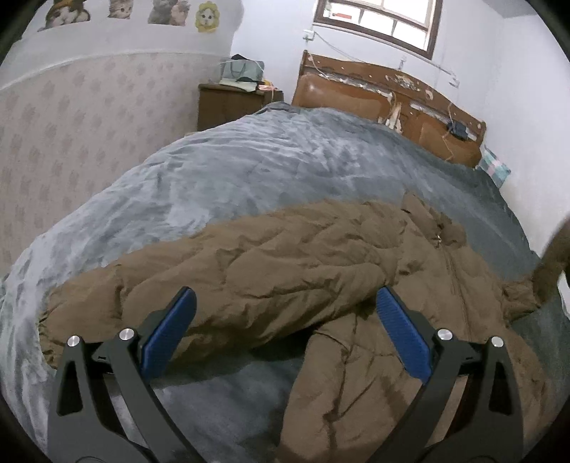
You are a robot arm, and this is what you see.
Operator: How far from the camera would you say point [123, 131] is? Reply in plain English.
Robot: The estimated depth of point [123, 131] from the camera is 0.992 metres.
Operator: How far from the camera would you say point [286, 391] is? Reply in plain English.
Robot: The estimated depth of point [286, 391] from the camera is 0.196 metres.
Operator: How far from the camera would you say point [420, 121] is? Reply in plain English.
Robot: The estimated depth of point [420, 121] from the camera is 1.452 metres.
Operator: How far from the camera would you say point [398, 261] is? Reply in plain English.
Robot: The estimated depth of point [398, 261] from the camera is 0.307 metres.
